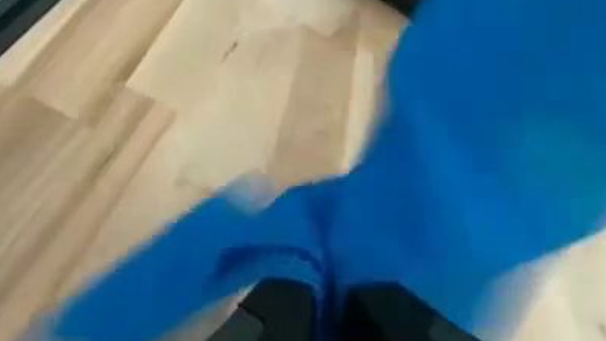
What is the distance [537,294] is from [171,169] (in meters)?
0.251

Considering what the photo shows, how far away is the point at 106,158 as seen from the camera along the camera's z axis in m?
0.222

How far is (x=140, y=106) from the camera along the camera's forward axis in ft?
0.824

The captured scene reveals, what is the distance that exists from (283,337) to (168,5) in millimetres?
289

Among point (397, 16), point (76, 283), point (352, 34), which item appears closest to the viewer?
point (76, 283)

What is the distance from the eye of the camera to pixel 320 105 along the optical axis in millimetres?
333

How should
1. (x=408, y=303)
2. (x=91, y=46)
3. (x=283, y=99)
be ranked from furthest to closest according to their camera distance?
(x=283, y=99)
(x=91, y=46)
(x=408, y=303)

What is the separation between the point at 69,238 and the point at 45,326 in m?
0.036

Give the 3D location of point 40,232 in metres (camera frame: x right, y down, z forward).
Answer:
(-0.102, 0.024, 0.188)

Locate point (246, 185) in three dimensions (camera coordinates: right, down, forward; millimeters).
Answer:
(-29, 8, 257)

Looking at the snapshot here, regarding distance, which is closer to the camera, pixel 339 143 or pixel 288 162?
pixel 288 162

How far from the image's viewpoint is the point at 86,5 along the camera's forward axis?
275mm

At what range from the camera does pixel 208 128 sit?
0.877 ft

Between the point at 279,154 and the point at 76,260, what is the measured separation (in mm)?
129

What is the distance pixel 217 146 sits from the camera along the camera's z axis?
10.33 inches

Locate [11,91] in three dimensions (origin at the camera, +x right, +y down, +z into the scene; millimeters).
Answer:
(-131, -36, 217)

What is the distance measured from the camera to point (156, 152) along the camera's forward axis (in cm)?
23.9

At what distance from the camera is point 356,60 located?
39.1 centimetres

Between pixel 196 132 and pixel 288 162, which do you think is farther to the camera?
pixel 288 162

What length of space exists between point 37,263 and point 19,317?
0.070ft

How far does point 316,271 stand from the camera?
0.099 m

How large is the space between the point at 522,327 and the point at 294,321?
278mm

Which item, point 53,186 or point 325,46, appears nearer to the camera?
point 53,186
